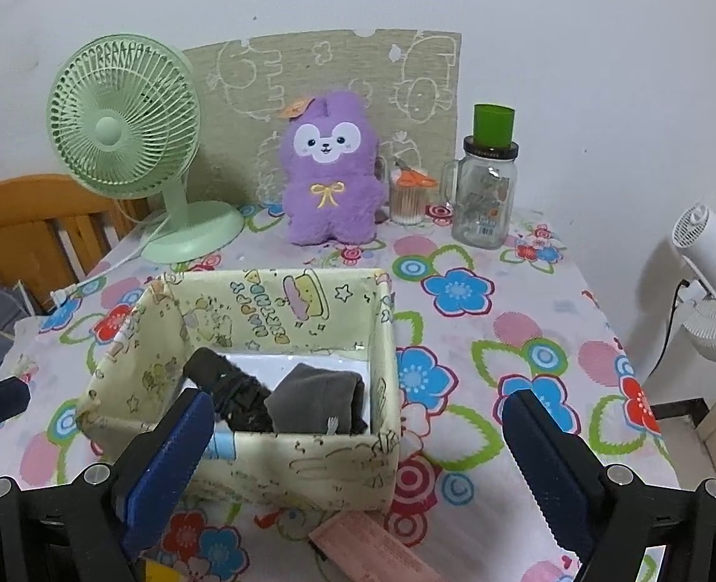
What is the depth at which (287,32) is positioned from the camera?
0.471 metres

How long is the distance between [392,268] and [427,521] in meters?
0.306

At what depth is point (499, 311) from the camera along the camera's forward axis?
0.398m

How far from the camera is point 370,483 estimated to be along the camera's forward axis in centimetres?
20.1

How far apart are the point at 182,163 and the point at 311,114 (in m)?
0.192

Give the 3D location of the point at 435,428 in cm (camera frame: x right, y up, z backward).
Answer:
(6.2, -10.9, -28.9)

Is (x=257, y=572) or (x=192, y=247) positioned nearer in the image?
(x=257, y=572)

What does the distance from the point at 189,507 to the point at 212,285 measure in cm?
17.8

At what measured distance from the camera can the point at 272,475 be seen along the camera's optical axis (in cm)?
19.2

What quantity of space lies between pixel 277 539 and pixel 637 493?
0.760 feet

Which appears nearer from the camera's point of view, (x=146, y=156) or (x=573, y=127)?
(x=146, y=156)

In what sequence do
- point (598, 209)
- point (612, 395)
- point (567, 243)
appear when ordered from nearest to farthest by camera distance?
1. point (612, 395)
2. point (598, 209)
3. point (567, 243)

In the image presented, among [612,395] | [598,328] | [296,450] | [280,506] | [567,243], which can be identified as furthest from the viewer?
[567,243]

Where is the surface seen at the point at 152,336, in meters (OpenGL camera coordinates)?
(-0.165, -0.037, -0.277)

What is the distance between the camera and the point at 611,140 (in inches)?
20.16

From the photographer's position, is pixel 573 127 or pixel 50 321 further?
pixel 573 127

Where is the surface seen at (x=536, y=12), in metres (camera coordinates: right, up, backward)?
(0.265, 0.410, -0.413)

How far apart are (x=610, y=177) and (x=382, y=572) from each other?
0.672m

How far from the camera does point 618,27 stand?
1.295ft

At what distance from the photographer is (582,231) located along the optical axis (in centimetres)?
61.8

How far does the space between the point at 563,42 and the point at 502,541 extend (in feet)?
2.062

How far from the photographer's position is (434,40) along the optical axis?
0.465m

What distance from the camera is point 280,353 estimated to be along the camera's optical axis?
1.104ft
